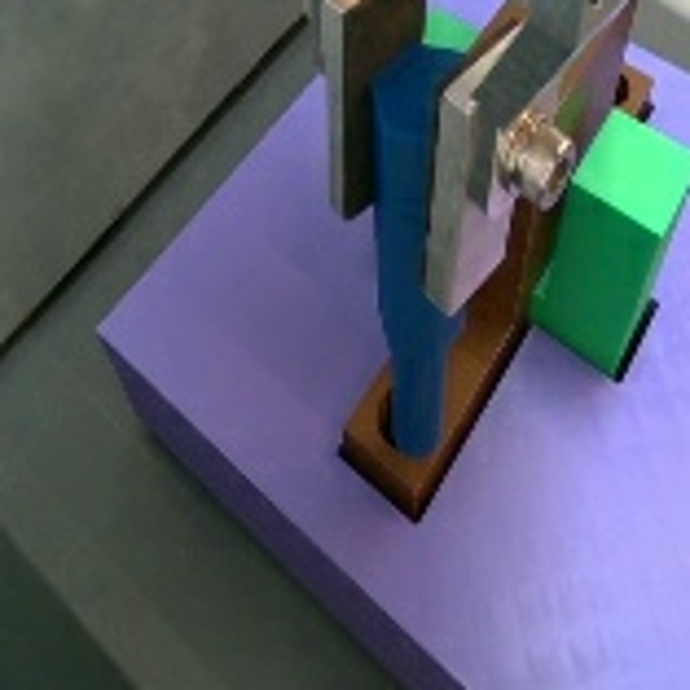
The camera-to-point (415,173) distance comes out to 133 millimetres.
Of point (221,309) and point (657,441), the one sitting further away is point (221,309).
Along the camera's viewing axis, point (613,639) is 201 millimetres out.
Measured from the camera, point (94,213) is 350 millimetres away.
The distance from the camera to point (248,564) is 276 millimetres.
